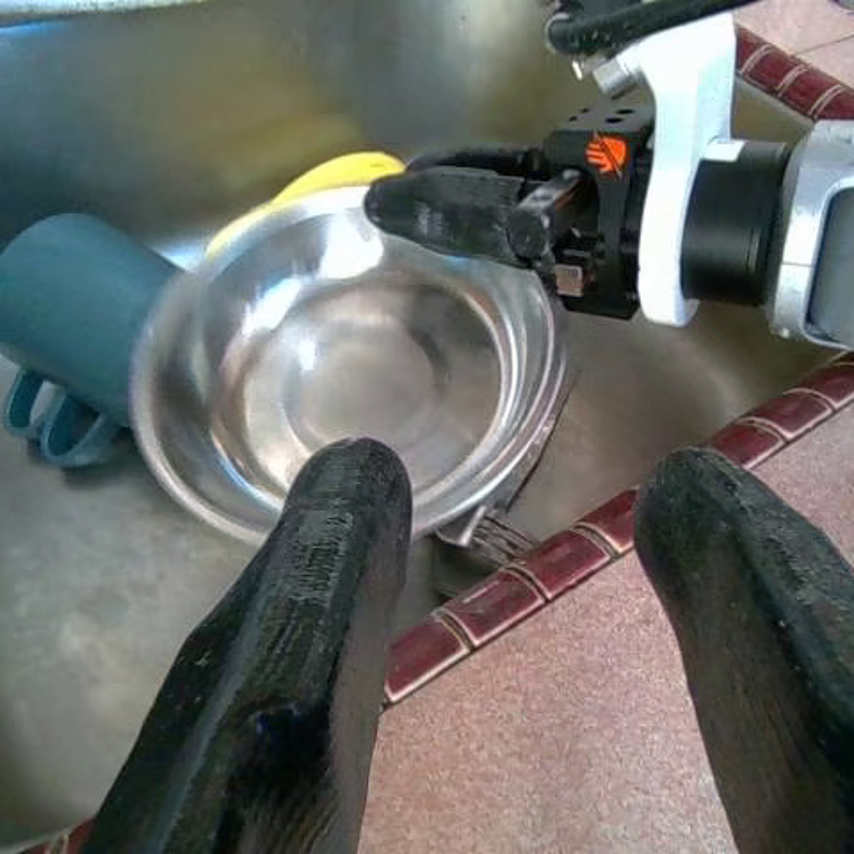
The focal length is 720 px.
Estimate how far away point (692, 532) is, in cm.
8.9
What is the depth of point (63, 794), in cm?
25.9
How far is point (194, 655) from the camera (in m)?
0.06
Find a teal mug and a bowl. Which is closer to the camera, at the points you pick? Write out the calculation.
Teal mug: at (75, 285), depth ≈ 31.0 cm
Bowl: at (321, 330), depth ≈ 27.5 cm
Compare the depths: 27.5 < 31.0
Answer: bowl
